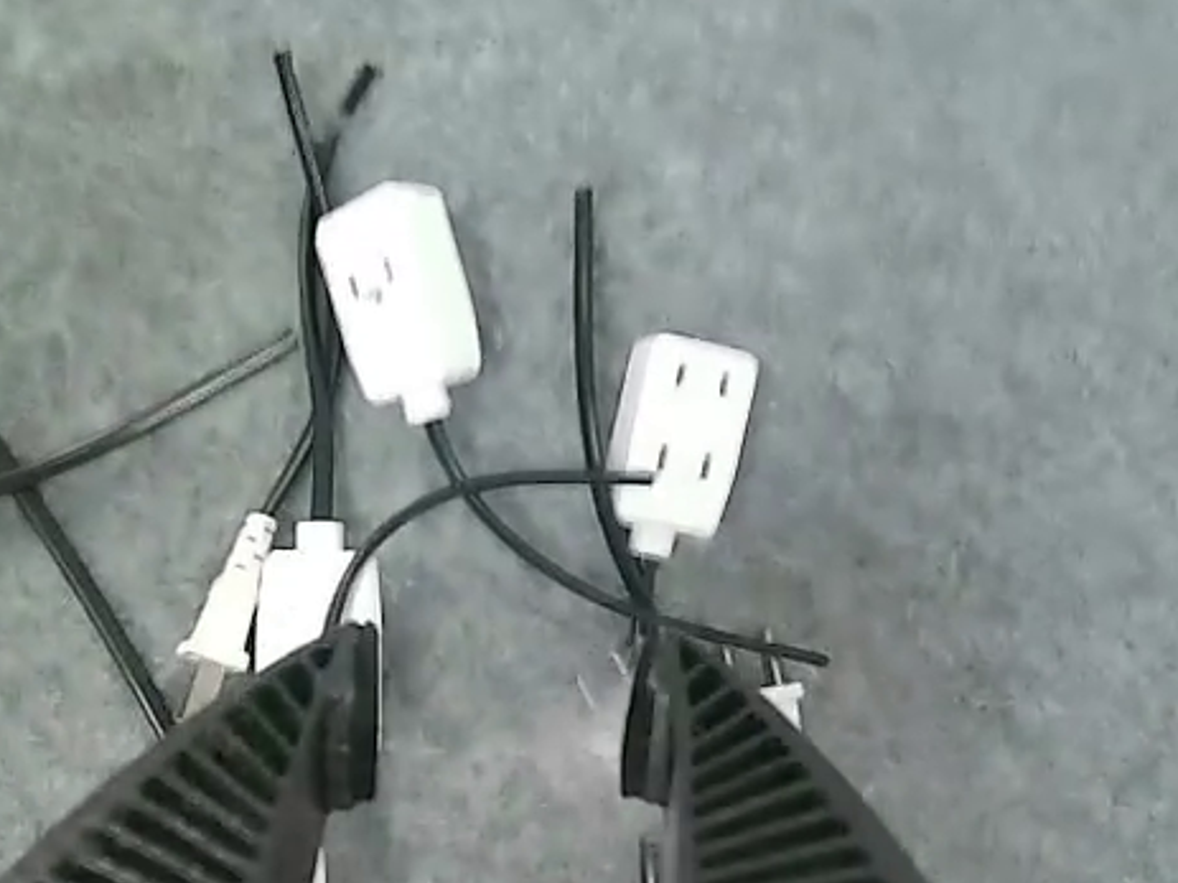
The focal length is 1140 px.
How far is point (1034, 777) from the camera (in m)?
0.32
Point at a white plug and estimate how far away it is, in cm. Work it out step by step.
Pixel: (390, 258)
Edges: (371, 192), (437, 419)
Apparent size = sqrt((437 - 371)^2 + (419 - 192)^2) = 236 px
True size: about 5.8 cm
Depth = focal length * true size / apparent size = 1140 * 5.8 / 236 = 28.0 cm
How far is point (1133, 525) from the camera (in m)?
0.34
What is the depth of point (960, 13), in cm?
35.7
